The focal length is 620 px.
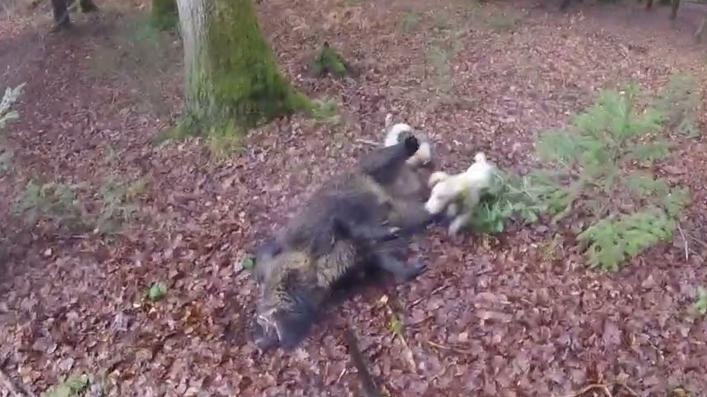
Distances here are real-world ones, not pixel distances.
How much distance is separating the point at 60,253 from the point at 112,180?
1135mm

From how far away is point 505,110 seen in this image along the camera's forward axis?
7.95 meters

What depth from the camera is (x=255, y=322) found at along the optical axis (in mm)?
4885

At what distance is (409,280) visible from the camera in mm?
5205

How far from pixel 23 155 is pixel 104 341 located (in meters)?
4.17

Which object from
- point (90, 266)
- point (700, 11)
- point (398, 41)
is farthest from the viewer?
point (700, 11)

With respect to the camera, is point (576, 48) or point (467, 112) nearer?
point (467, 112)

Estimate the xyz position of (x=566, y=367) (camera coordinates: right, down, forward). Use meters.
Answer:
(1.53, 1.22, 4.54)

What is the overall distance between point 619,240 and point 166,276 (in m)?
3.85

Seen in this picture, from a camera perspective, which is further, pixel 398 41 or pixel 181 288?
pixel 398 41

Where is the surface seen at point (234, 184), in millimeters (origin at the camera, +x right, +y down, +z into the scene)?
(-1250, -141, 6463)

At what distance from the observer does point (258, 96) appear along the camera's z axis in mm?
7327

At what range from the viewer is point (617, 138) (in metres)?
5.10

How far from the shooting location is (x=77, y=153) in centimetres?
767

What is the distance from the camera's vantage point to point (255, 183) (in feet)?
21.2

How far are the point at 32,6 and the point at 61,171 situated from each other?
941 centimetres

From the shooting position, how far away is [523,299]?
504 cm

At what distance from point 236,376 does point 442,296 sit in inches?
69.1

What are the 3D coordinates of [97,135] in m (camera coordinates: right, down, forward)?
(-3.40, -0.83, 8.11)

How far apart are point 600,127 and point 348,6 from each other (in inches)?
386

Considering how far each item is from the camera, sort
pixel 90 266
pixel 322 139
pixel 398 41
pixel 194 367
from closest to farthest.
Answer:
pixel 194 367, pixel 90 266, pixel 322 139, pixel 398 41

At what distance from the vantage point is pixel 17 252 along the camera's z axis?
582cm

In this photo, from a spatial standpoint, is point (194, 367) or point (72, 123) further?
point (72, 123)
